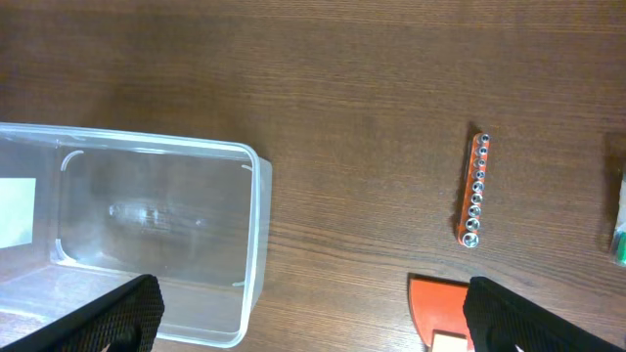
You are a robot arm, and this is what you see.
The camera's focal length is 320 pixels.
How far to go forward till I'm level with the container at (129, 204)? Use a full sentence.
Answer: In the gripper's forward direction, the gap from the tips to the container at (129, 204) measures 27.6 cm.
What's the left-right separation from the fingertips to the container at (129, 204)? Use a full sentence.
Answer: The sideways correction needed to align the end effector with the container at (129, 204) is 23.2 cm left.
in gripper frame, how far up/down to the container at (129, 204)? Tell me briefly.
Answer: The gripper should go 13.1 cm down.
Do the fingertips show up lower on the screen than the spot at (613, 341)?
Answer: No.
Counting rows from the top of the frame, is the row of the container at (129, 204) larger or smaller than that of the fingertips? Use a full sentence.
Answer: The row number is smaller for the container at (129, 204).
